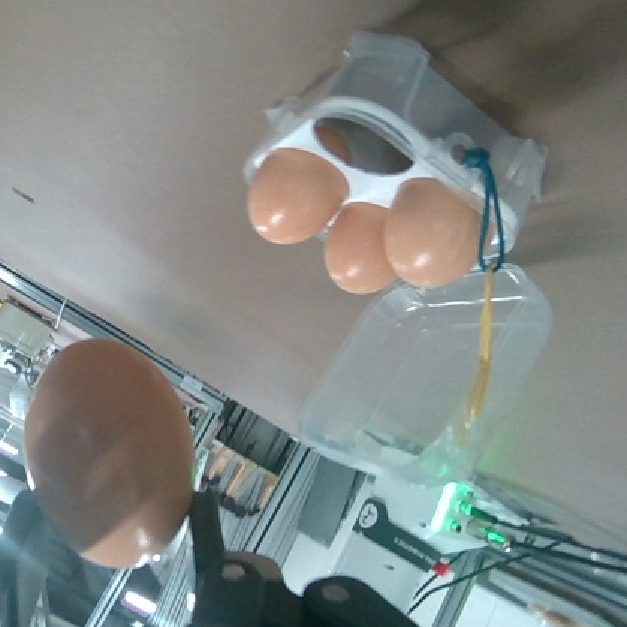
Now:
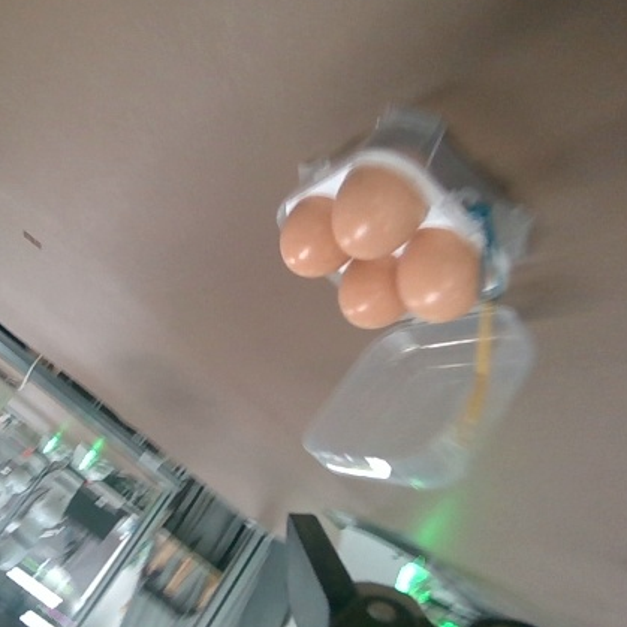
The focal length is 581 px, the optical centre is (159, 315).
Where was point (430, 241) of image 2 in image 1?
[419, 194]
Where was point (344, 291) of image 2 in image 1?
[331, 250]
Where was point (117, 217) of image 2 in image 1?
[96, 170]
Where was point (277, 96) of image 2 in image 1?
[227, 31]
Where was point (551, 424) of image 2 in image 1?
[587, 360]
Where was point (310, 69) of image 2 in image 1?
out of view
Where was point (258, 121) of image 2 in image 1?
[212, 62]
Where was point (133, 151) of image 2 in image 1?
[92, 103]
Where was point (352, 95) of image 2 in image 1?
[311, 23]
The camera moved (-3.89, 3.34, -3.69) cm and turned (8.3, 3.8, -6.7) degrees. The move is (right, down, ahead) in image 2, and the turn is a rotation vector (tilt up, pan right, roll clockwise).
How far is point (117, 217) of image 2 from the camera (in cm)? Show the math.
Same point in image 1: (96, 170)
Lens distortion: small
Without the rotation = (96, 170) rotated by (-8.3, -3.8, 6.7) degrees = (71, 247)
Shift in x = 71 − 117 = -46 px
Pixels from centre = 71 − 159 = -88 px
Depth = (focal length × move right − pixels from centre × move ahead) ÷ shift = (581 × (-3.89) − (-88) × (-3.69)) ÷ (-46) = (-2260.09 − 324.72) ÷ (-46) = -2584.81 ÷ (-46) = 56.2 cm
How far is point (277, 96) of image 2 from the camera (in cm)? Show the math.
Same point in image 1: (227, 31)
Lens distortion: small
Without the rotation = (227, 31) rotated by (-8.3, -3.8, 6.7) degrees = (211, 137)
Shift in x = 211 − 277 = -66 px
Pixels from centre = 211 − 159 = 52 px
Depth = (focal length × move right − pixels from centre × move ahead) ÷ shift = (581 × (-3.89) − 52 × (-3.69)) ÷ (-66) = (-2260.09 − (-191.88)) ÷ (-66) = -2068.21 ÷ (-66) = 31.3 cm
